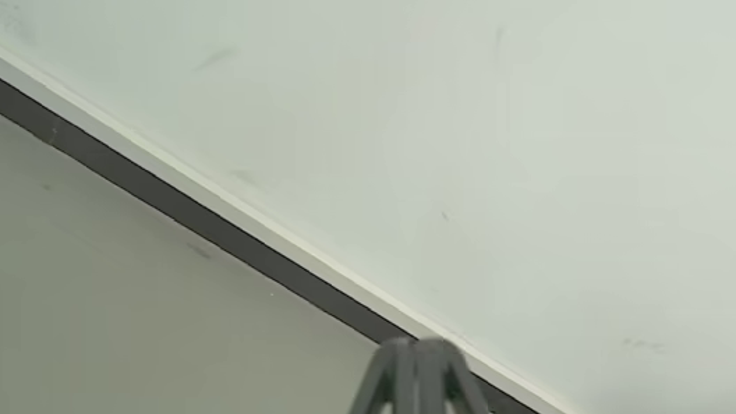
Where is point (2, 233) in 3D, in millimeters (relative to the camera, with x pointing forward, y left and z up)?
(645, 338, -26)

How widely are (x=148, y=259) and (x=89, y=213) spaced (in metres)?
0.075

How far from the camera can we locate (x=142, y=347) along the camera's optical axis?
641mm

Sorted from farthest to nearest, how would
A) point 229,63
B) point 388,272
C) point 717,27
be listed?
point 388,272 > point 229,63 > point 717,27

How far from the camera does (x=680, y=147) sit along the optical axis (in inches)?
25.54

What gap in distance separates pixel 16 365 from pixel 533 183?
0.503 metres

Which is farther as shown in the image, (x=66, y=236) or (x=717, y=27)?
(x=66, y=236)

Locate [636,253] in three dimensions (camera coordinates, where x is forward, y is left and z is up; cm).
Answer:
(71.5, -28.8, -4.9)

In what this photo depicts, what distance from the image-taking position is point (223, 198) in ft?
2.469

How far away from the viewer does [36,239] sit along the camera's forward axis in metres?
0.661

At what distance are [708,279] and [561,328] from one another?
0.170m

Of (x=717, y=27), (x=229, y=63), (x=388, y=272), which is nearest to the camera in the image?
(x=717, y=27)

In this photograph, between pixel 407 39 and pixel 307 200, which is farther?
pixel 307 200

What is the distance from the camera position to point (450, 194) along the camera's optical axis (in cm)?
71.6

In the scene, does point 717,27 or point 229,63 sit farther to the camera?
point 229,63

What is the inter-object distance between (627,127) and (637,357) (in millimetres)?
300

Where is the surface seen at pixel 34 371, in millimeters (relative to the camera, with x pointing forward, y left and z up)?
(564, 278, -137)

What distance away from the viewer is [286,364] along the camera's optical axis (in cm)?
72.9

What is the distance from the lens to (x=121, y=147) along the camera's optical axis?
73.5cm

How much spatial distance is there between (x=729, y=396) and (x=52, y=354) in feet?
2.489

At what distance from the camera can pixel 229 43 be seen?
0.671 metres

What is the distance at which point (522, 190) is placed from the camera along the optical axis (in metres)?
0.699

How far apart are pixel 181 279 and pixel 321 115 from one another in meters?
0.228
